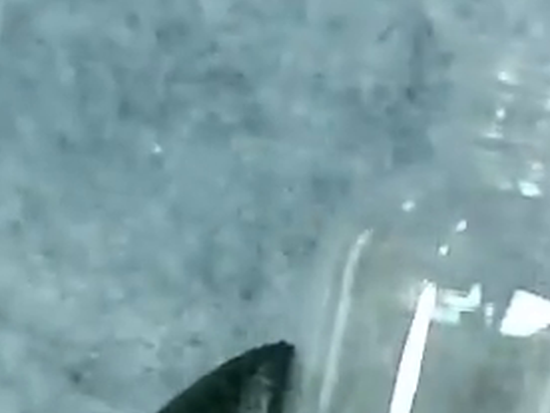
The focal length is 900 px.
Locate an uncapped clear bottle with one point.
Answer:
(443,280)

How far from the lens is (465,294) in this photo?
123 mm

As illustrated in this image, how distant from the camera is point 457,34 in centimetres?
11.6

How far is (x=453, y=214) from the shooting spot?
0.12 m

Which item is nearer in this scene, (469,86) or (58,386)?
(469,86)

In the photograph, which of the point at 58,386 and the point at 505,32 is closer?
the point at 505,32

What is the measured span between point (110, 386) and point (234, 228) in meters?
0.03

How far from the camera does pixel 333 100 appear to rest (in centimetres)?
12.2

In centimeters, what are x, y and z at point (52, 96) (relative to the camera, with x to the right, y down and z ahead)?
(-2.9, -1.5, 12.7)

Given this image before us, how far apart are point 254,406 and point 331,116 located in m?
0.04

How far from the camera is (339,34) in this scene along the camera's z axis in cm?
11.9

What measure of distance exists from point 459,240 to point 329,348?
25mm

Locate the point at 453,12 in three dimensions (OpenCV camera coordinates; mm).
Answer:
(23, -25, 116)

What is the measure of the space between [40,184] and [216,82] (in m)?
0.03

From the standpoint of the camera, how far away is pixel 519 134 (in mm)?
120

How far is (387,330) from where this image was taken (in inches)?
5.02

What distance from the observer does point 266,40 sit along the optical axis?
4.75 inches
